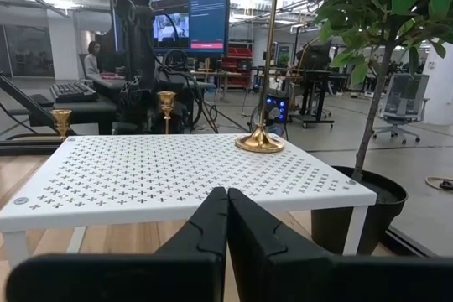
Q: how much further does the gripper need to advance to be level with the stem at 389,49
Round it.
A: 25 cm.
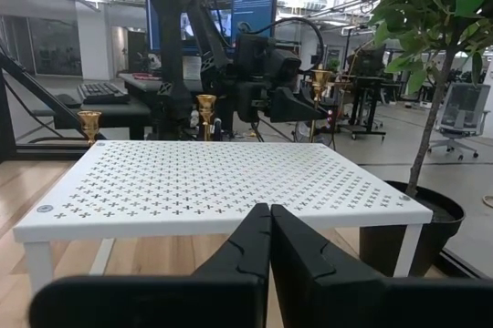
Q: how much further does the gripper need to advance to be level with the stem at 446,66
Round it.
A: 25 cm.
